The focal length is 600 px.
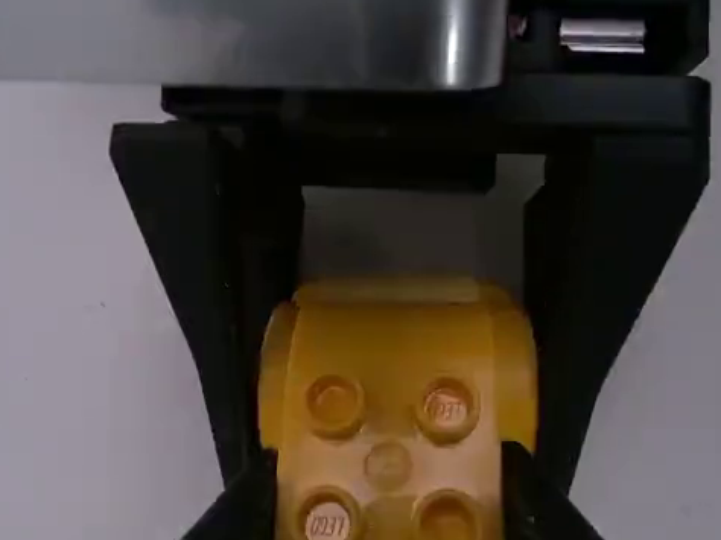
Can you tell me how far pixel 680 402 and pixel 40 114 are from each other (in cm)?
20.6

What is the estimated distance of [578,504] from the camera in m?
0.129

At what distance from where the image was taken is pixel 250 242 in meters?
0.119

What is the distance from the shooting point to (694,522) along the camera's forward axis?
0.125 metres

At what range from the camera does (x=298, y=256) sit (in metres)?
0.162

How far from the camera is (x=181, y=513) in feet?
0.446

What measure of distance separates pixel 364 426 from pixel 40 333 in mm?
112

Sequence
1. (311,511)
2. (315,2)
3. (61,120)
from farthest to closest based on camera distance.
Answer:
1. (61,120)
2. (311,511)
3. (315,2)

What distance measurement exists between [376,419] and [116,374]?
0.091m

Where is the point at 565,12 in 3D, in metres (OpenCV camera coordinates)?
(0.033, -0.042, 0.094)

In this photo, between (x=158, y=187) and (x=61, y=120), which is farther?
(x=61, y=120)

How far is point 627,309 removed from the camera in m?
0.096

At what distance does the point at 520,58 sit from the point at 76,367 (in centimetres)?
13.0

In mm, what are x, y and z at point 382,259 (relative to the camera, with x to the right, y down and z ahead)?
(6, -3, 161)

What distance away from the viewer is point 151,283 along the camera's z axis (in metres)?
0.164

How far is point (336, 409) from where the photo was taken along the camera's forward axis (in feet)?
0.290

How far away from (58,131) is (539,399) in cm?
16.9

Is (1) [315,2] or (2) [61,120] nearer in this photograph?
(1) [315,2]

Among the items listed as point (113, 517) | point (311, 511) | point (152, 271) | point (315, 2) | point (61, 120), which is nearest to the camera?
point (315, 2)

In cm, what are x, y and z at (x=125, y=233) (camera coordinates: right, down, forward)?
(-6.7, -1.0, 17.2)

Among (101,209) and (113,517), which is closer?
(113,517)

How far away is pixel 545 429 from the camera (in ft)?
0.345

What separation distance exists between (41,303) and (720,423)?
175mm
